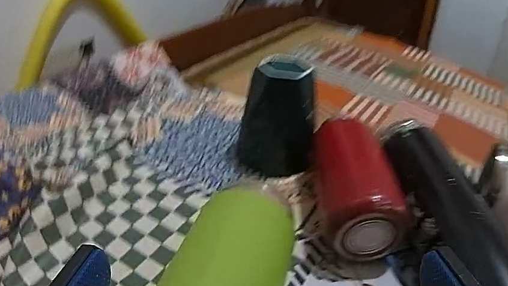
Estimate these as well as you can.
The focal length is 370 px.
**A box must be placed so both the black bottle at [460, 212] and the red cup at [358, 194] are to its left in the image. Which one should it sit just beside, the red cup at [358, 194] or the black bottle at [460, 212]? Return JSON.**
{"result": "the black bottle"}

**If pixel rows were numbered from the bottom of the photo upward, which of the dark green cup at [278, 125] or the black bottle at [460, 212] would sit on a higher-numbered row? Return JSON.**
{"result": "the dark green cup"}

**Moving the black bottle at [460, 212] and the dark green cup at [278, 125] only sideways so that one eclipses the other as seen from the camera, which gets eclipsed, the black bottle at [460, 212] or the dark green cup at [278, 125]? Return JSON.**
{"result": "the dark green cup"}

**Of the black bottle at [460, 212] and the dark green cup at [278, 125], how many sit further right in the photo than the dark green cup at [278, 125]: one or none? Return JSON.**
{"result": "one"}

**To slide the dark green cup at [278, 125] away from the red cup at [358, 194], which way do I push it, left or right, from the camera's view? Return JSON.**
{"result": "left"}

